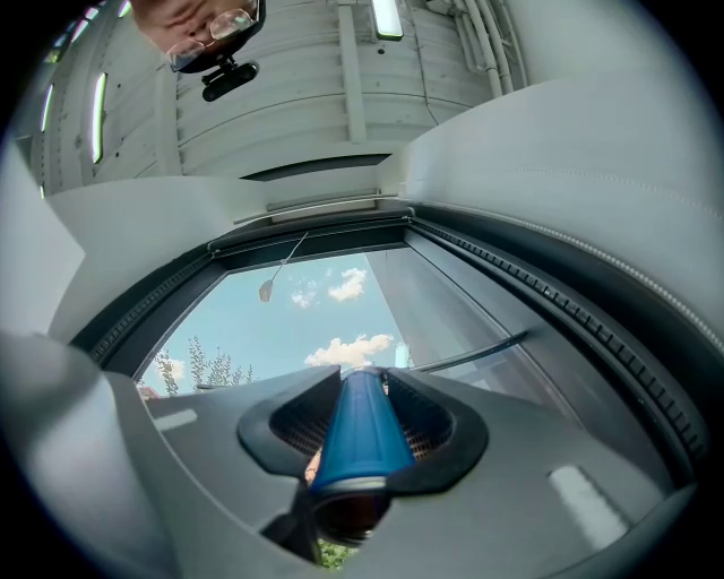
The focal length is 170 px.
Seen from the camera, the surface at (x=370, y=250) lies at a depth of 567 millimetres.
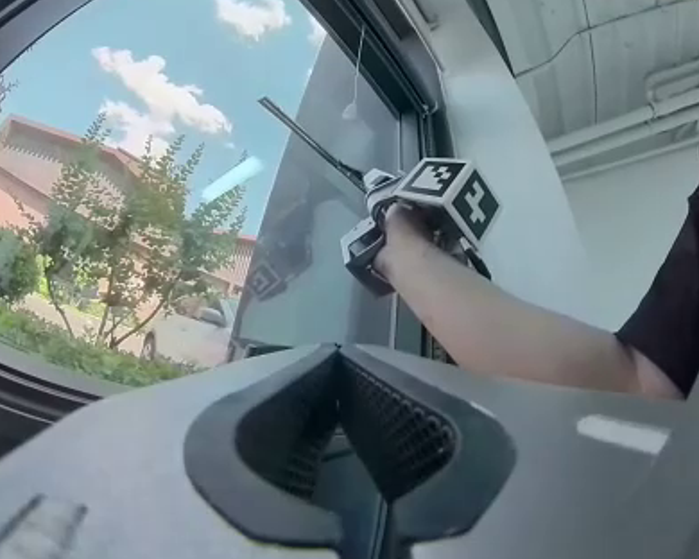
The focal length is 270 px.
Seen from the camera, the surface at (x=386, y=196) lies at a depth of 279 millimetres.
